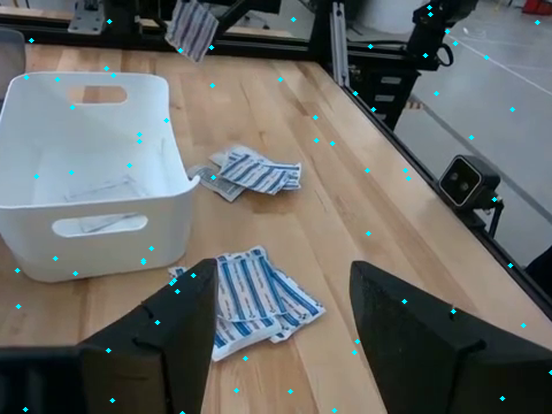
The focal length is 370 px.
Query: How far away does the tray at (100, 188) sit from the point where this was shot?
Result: 34.4 cm
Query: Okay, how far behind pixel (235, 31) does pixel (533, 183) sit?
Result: 156.5 cm
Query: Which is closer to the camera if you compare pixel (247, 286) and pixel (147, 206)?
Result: pixel (147, 206)
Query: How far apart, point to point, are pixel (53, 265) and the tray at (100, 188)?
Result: 11.1 cm
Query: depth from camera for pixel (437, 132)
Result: 260.2 cm
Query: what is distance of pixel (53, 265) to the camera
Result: 24.9 cm
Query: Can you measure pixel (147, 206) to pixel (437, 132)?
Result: 268.8 cm
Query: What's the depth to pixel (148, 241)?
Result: 26.3 cm
